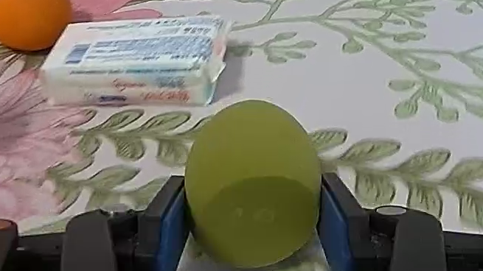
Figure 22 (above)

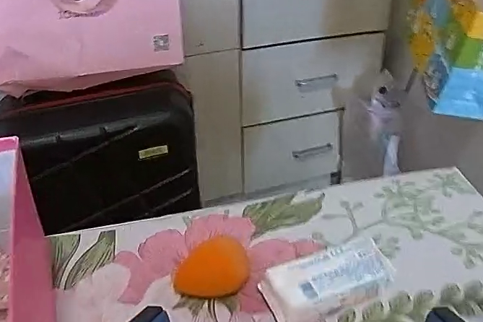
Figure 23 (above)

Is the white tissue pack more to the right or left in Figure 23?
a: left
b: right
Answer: b: right
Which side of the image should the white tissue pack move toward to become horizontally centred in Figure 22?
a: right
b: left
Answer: a: right
